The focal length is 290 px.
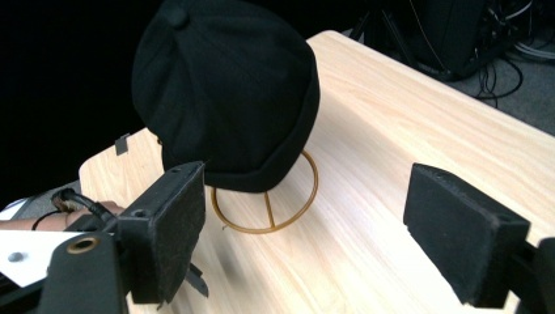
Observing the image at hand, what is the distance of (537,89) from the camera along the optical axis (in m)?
1.271

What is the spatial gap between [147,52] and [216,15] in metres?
0.072

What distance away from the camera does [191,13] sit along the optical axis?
0.707 feet

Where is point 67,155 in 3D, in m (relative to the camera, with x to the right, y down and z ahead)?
(-0.857, -0.007, 1.154)

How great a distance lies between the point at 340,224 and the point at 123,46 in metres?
1.021

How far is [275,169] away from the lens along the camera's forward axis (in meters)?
0.238

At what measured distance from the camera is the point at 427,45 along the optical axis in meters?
1.369

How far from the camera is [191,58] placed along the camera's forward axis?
0.212 metres

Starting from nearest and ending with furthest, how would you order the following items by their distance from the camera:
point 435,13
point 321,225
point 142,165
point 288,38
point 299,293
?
point 288,38 → point 299,293 → point 321,225 → point 142,165 → point 435,13

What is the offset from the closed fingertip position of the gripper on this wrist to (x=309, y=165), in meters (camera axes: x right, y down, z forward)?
(0.039, 0.006, 0.311)

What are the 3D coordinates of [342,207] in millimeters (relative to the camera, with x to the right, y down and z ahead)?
(85, 66, 369)

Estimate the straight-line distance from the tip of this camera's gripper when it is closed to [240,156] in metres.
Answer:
0.119

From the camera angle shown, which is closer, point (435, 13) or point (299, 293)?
point (299, 293)

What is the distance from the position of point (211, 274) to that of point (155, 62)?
254mm

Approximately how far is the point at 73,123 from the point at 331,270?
1166 millimetres

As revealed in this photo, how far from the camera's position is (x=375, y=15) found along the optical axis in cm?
136.5

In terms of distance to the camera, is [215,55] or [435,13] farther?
[435,13]

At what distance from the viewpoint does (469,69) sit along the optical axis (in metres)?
1.322

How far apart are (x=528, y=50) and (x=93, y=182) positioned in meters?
1.880

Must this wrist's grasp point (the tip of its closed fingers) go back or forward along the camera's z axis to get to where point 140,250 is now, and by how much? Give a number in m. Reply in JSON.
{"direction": "back", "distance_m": 0.047}

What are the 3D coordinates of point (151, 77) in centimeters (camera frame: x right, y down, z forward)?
(-10.9, -6.9, 24.6)

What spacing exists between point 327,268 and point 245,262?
101mm

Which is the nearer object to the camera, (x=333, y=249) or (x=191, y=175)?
(x=191, y=175)

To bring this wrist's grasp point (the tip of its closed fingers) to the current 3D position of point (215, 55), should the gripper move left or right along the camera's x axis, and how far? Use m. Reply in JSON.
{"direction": "left", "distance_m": 0.055}

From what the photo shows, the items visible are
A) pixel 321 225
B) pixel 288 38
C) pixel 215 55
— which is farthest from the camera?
pixel 321 225

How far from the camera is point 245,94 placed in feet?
0.700

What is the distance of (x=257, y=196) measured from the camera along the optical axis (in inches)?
16.14
